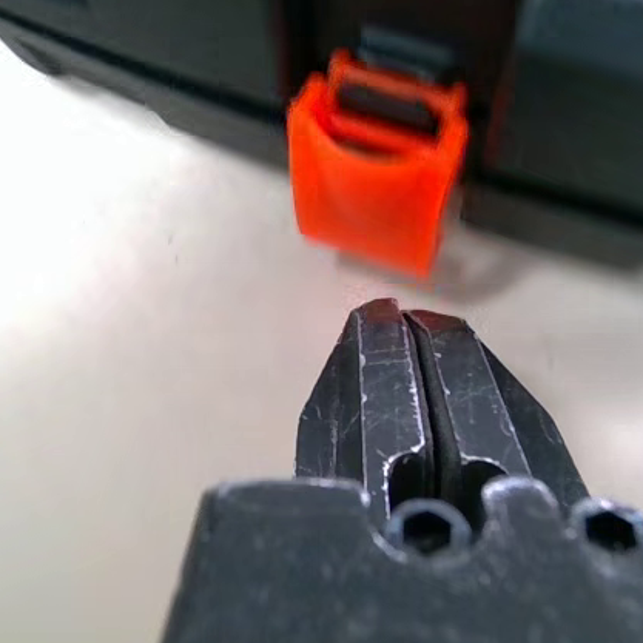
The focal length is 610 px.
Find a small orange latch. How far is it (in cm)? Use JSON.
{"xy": [372, 176], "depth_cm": 8.1}
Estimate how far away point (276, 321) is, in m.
0.12
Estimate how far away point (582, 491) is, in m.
0.06
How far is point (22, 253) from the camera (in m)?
0.13
